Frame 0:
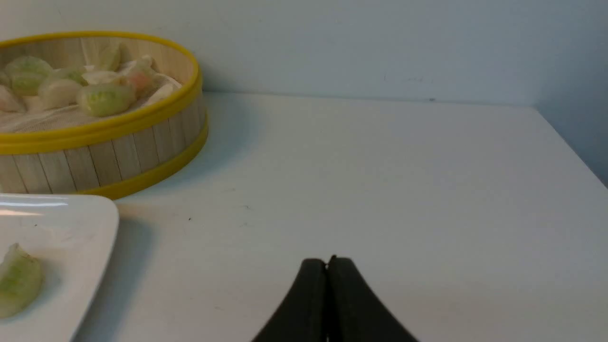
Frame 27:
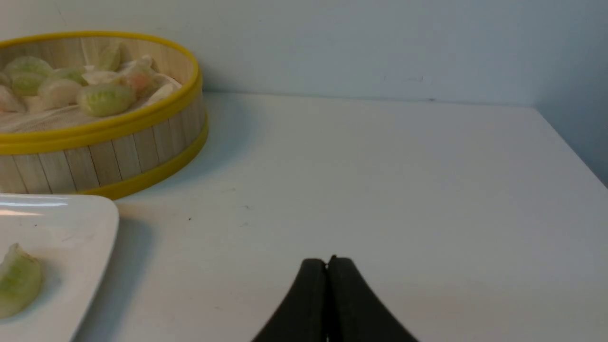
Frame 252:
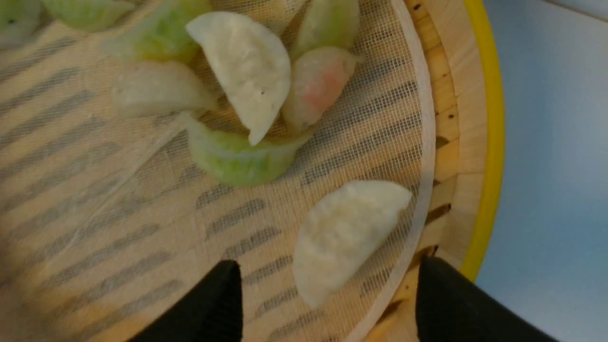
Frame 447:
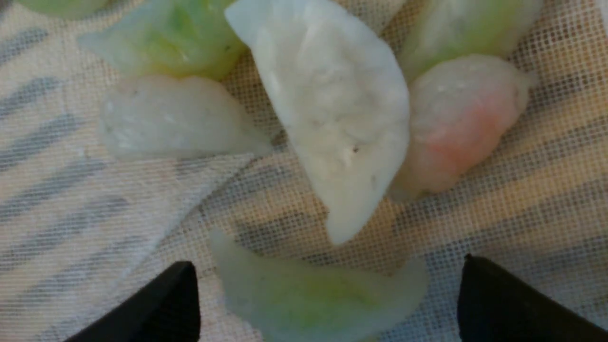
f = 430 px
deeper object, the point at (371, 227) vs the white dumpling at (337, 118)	The point at (371, 227)
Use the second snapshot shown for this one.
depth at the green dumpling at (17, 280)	11.0 inches
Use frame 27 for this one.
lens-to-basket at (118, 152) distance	14.5 inches
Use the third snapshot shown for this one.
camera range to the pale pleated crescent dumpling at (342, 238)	7.6 inches
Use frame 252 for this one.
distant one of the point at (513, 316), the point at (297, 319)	The point at (297, 319)
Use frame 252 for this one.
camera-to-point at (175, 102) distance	7.6 inches
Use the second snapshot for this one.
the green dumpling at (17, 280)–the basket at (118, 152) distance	5.1 inches
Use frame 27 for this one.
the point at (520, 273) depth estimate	13.3 inches
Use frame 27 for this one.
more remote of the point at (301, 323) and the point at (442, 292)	The point at (442, 292)
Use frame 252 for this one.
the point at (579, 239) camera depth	9.0 inches
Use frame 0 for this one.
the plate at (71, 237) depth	13.1 inches
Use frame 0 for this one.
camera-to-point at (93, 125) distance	13.7 inches
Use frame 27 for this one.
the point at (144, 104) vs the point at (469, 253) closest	The point at (469, 253)
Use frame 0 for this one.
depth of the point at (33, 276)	11.3 inches
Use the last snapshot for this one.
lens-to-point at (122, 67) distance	4.8 inches
